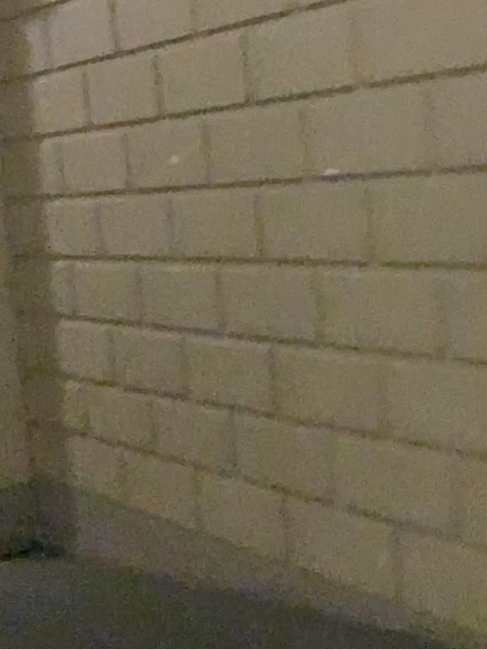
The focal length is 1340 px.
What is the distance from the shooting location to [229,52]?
473 cm

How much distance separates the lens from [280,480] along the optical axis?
4.82 meters

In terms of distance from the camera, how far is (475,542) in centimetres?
393

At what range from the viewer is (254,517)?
501 centimetres

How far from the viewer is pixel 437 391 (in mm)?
3986

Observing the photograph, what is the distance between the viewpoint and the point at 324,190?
436cm

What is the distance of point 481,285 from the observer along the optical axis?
3757 millimetres

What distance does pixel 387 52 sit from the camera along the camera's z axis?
399cm
